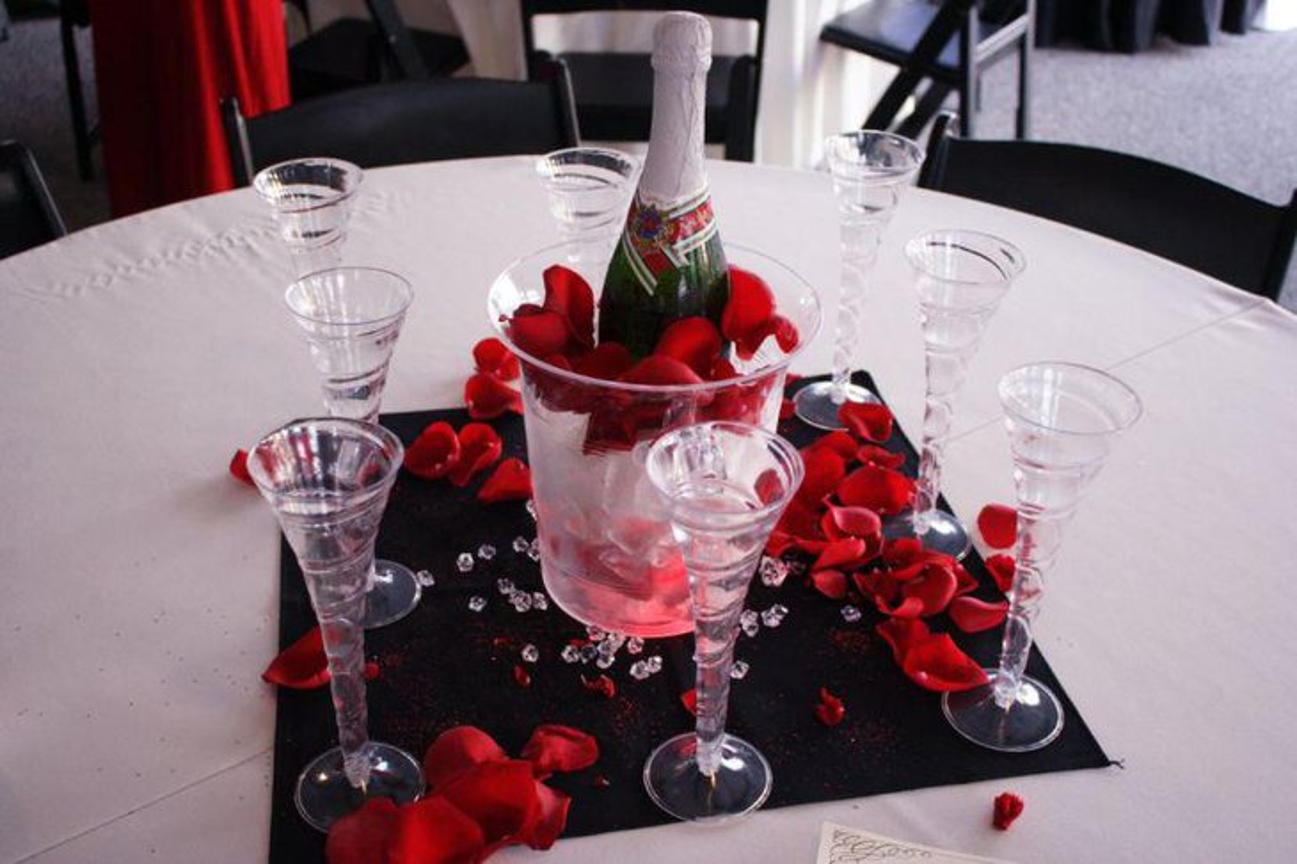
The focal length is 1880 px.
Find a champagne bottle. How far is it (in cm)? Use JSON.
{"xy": [670, 205], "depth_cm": 112.8}
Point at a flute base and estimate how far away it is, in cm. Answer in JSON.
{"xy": [345, 797], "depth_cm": 102.4}
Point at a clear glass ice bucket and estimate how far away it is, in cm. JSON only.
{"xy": [610, 454], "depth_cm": 104.3}
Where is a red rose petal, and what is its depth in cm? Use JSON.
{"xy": [940, 665], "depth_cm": 110.8}
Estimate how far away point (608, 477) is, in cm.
105.5
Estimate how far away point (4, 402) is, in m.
1.334
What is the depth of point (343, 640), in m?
0.977
